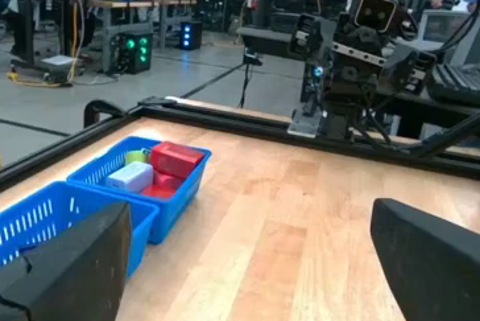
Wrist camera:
Check whether the red block near (173, 159) sits less than 30 centimetres away from the jaw tips. (yes/no) -> No
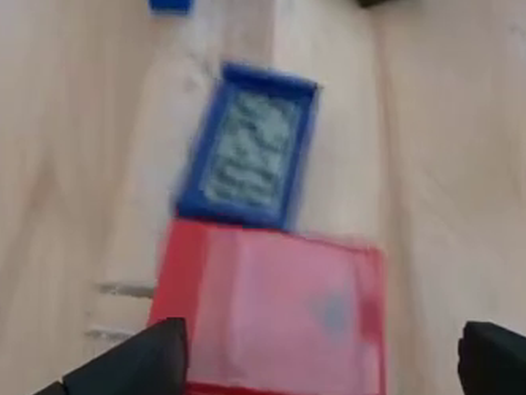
Check whether the small dark blue clock near (247, 157) sits less than 3.8 centimetres away from the jaw tips. (yes/no) -> No
